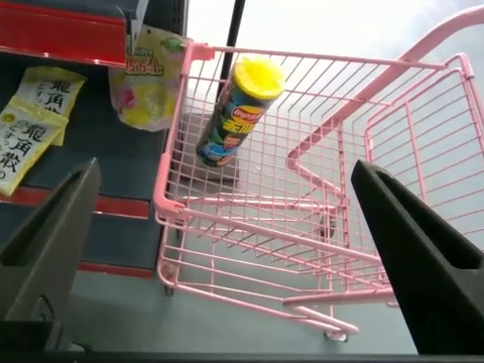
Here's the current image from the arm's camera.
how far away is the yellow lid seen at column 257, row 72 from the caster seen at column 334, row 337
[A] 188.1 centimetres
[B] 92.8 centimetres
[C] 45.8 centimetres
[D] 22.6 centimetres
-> [B]
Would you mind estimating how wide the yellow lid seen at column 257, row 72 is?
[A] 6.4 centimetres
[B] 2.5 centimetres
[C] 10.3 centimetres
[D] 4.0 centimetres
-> [A]
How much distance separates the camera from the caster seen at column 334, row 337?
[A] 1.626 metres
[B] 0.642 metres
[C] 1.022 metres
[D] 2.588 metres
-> [C]
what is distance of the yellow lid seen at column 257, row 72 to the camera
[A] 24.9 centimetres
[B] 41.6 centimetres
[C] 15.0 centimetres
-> [B]
